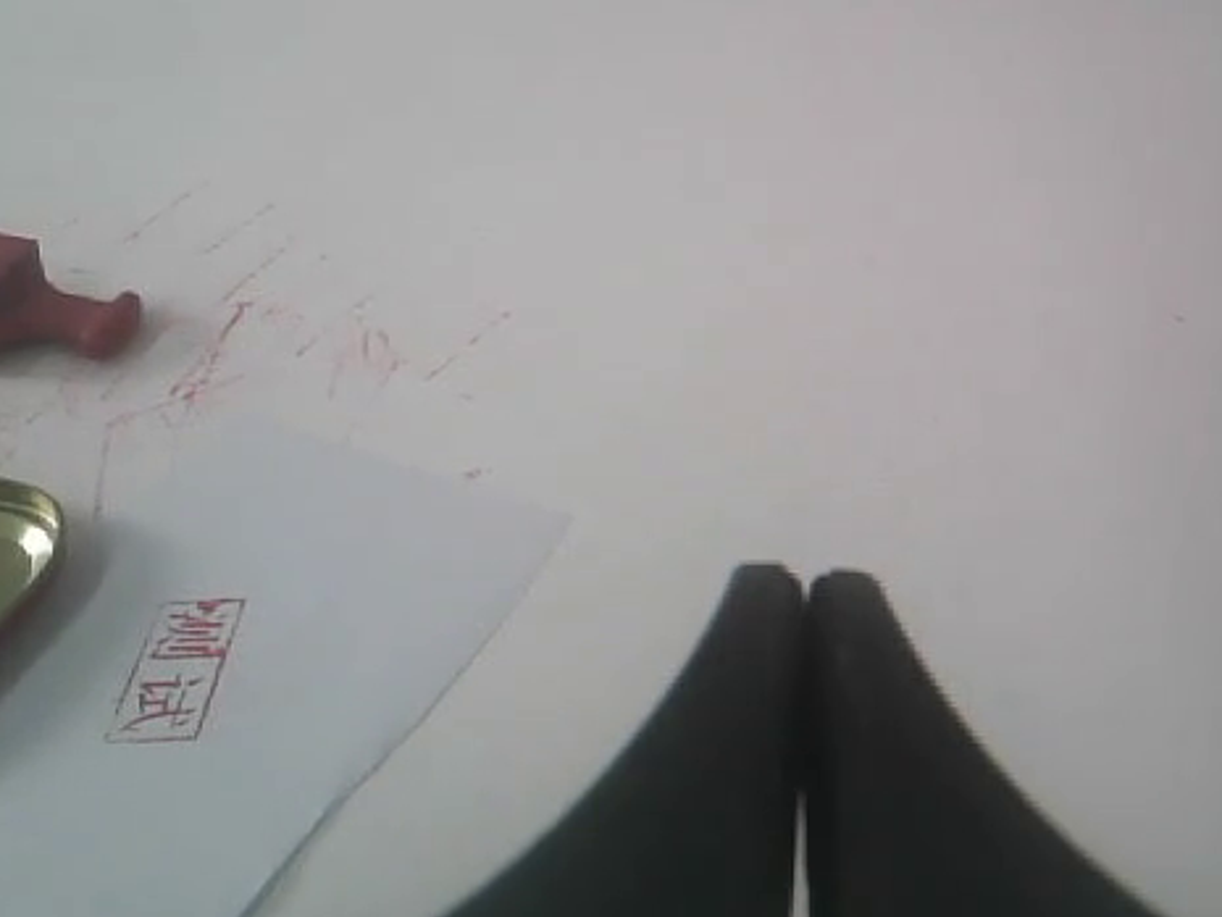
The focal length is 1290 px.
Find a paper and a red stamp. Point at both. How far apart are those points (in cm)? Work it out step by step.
Paper: pixel (287, 605), depth ≈ 31.5 cm
Red stamp: pixel (164, 700), depth ≈ 29.4 cm
Difference across the image ≈ 2.5 cm
Depth difference = 31.5 - 29.4 = 2.1 cm
Straight-line distance = sqrt(difference across the image^2 + depth difference^2) = sqrt(2.5^2 + 2.1^2) = 3.3 cm
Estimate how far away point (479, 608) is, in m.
0.315
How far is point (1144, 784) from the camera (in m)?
0.280
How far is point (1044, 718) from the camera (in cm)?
29.3
